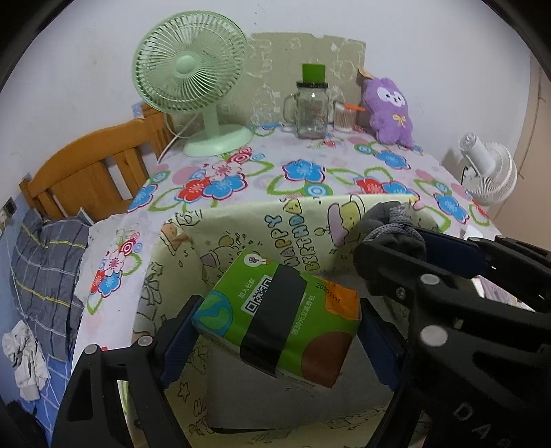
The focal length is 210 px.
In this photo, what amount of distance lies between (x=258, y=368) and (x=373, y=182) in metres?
0.342

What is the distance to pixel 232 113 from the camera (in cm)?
51.7

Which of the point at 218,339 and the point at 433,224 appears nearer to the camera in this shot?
the point at 218,339

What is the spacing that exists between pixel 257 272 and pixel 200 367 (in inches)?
3.75

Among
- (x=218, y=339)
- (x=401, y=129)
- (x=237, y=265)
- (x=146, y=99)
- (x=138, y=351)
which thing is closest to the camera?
(x=138, y=351)

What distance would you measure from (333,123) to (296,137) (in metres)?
0.165

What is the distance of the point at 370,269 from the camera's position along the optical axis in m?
0.094

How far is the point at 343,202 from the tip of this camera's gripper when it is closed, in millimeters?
80

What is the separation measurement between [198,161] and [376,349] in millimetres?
454

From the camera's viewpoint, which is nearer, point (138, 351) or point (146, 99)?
point (138, 351)

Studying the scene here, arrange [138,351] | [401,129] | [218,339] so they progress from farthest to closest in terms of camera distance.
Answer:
[401,129] → [218,339] → [138,351]

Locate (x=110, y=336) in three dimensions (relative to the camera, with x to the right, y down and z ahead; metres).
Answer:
(-0.188, 0.107, 0.164)

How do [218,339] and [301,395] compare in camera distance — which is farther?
[301,395]

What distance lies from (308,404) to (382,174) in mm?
379

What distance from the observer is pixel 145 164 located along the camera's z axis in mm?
575

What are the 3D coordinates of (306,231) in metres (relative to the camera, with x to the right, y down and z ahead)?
(0.022, -0.007, 0.160)

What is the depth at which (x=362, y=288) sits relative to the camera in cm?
18.8

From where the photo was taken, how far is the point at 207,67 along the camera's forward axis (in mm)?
254

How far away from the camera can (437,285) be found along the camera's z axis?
54 mm

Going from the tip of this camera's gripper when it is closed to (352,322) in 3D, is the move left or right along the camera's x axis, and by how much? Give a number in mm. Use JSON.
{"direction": "right", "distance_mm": 35}

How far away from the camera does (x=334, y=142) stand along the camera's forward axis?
1.465 feet

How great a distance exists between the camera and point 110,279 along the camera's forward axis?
0.216 metres

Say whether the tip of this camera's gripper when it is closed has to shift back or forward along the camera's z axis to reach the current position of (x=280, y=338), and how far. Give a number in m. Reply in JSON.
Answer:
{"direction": "back", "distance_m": 0.046}

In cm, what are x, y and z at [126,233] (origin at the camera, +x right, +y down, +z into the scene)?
(-23.8, -1.2, 27.2)

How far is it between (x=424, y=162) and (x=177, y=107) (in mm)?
566

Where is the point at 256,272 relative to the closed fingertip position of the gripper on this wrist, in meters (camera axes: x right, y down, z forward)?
(-0.011, -0.018, -0.020)

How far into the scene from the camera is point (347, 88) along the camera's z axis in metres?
0.474
